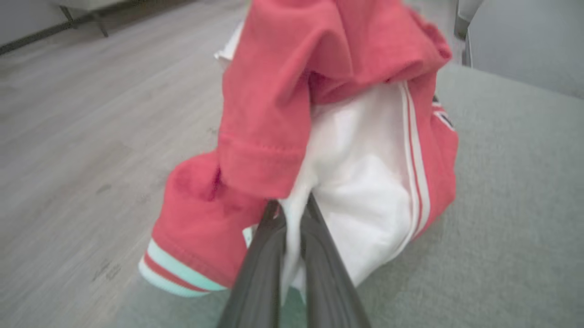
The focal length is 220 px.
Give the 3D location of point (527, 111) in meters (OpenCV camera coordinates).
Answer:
(0.261, -0.069, 0.234)

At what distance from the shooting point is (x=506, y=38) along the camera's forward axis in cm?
66.2

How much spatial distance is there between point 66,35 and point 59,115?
0.86 m

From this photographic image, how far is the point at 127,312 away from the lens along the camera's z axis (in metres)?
0.12

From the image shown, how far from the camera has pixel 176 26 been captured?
1298 mm

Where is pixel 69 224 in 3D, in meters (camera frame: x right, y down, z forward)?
(-0.541, 0.125, 0.519)

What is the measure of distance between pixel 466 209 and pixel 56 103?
125.3 centimetres

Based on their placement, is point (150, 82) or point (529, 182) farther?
point (150, 82)

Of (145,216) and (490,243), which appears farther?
(145,216)

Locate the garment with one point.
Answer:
(365, 182)

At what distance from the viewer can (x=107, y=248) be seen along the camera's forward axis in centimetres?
49.0

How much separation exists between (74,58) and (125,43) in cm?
24.7

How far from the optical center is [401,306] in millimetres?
118

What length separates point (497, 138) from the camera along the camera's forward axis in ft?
0.66

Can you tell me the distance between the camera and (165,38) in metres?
1.19

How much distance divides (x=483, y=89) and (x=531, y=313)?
25.7 cm

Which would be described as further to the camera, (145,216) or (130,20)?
(130,20)

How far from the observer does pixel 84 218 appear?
1.746 ft
